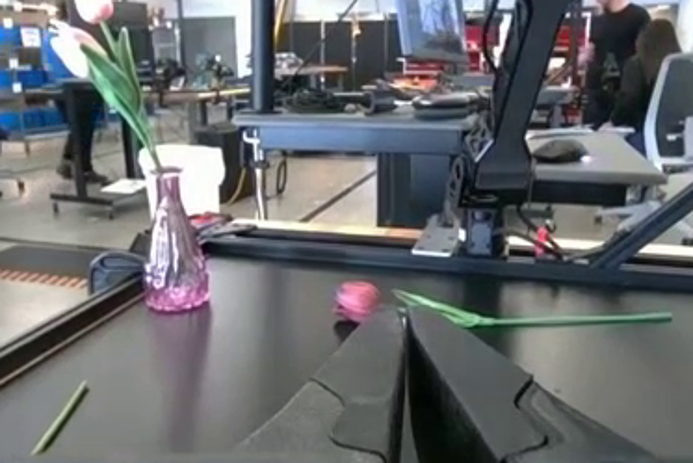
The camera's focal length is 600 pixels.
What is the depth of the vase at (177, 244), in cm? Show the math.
Actual span ~ 14.6 cm
Edges: (177, 170), (177, 311)
Apparent span = 311 - 170 = 141 px
Depth = focal length * actual span / apparent span = 600 * 14.6 / 141 = 62.1 cm
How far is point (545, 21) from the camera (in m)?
0.549
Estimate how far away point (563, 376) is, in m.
0.488
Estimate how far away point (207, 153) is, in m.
3.230
